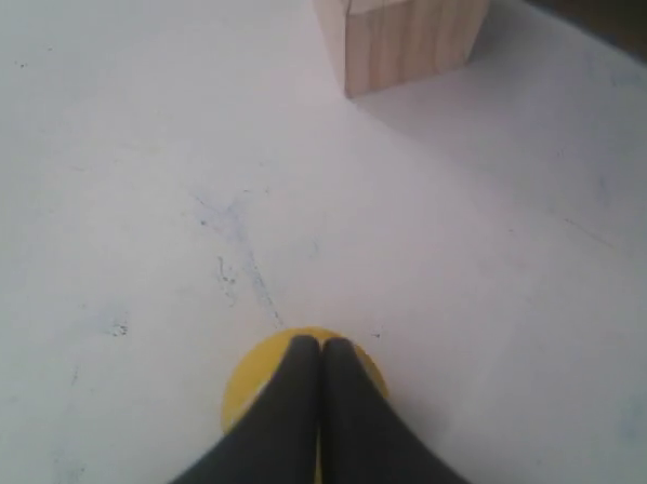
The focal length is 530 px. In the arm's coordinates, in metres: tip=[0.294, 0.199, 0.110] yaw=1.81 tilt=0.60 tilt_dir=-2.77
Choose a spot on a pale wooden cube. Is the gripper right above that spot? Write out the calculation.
Pale wooden cube: at (385, 43)
Spot straight below the gripper: (335, 373)
Error right in the image ~ 0.021 m
Error up in the image ~ 0.131 m
Image right, in the arm's axes = (cos(yaw), sin(yaw)) = (cos(1.81), sin(1.81)) = (-0.237, 0.972)
Image up, in the arm's axes = (-sin(yaw), cos(yaw)) = (-0.972, -0.237)
Move = error right * image right + error up * image up = 0.021 * (-0.237, 0.972) + 0.131 * (-0.972, -0.237) = (-0.132, -0.011) m
Goal = tip + move = (0.294, 0.199) + (-0.132, -0.011) = (0.162, 0.188) m
Distance to move = sqrt((-0.132)**2 + (-0.011)**2) = 0.132 m
Lined up (within 0.02 m)? 0.132 >= 0.02, so no
